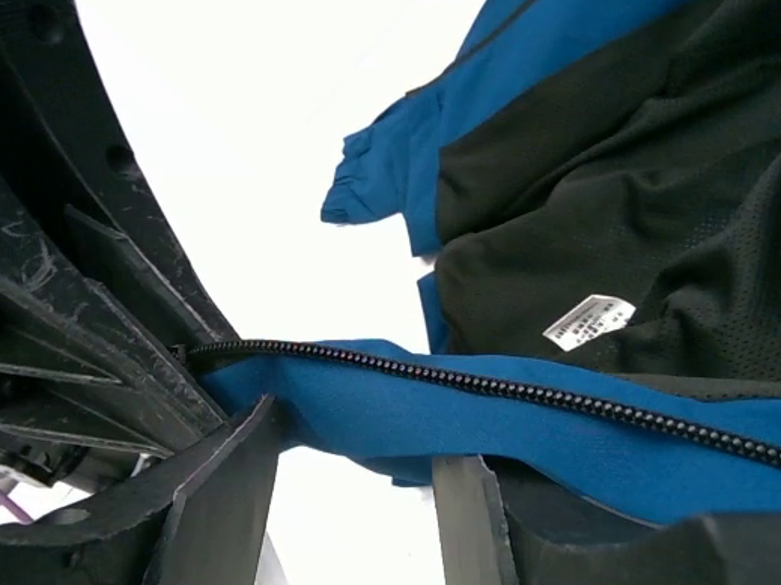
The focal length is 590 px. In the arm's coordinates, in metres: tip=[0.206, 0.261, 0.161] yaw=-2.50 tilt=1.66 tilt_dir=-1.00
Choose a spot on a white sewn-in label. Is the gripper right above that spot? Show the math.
White sewn-in label: at (589, 321)
Spot straight below the gripper: (353, 412)
Offset right in the picture ≈ 0.041 m
Offset up in the picture ≈ 0.109 m
Picture right, in the arm's axes = (cos(yaw), sin(yaw)) = (cos(-2.50), sin(-2.50)) = (-0.801, -0.598)
Picture up, in the arm's axes = (-sin(yaw), cos(yaw)) = (0.598, -0.801)
Move = offset right × picture right + offset up × picture up = 0.041 × (-0.801, -0.598) + 0.109 × (0.598, -0.801) = (0.032, -0.112) m
Target = tip + move = (0.206, 0.261) + (0.032, -0.112) = (0.238, 0.149) m
Distance to move = √(0.032² + (-0.112)²) = 0.116 m
Lined up (within 0.02 m)? 0.116 ≥ 0.02, so no
